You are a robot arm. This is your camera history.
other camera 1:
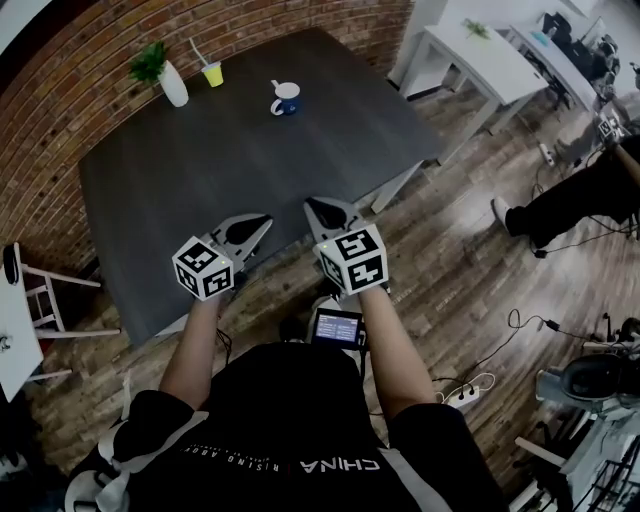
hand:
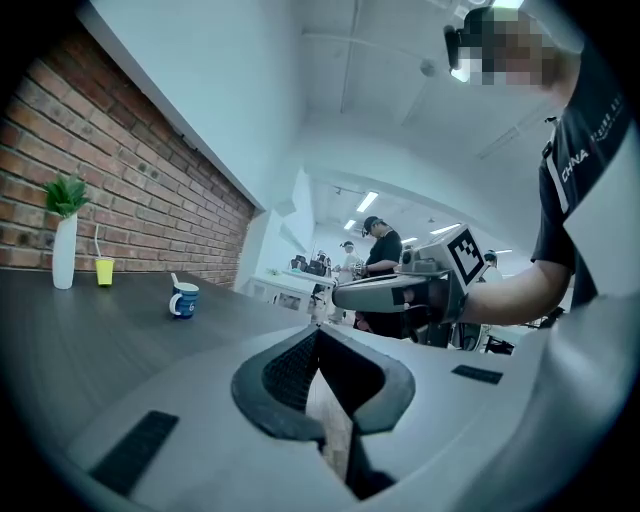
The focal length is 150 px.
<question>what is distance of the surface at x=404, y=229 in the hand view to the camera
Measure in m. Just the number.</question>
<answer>4.60</answer>
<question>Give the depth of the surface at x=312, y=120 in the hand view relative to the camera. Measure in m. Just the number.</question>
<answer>1.72</answer>
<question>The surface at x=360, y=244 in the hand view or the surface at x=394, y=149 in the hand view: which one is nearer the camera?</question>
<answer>surface at x=394, y=149 in the hand view</answer>
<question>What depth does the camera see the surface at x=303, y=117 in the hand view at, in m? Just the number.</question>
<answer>1.67</answer>
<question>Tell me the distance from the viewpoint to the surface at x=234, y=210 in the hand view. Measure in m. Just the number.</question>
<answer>1.17</answer>
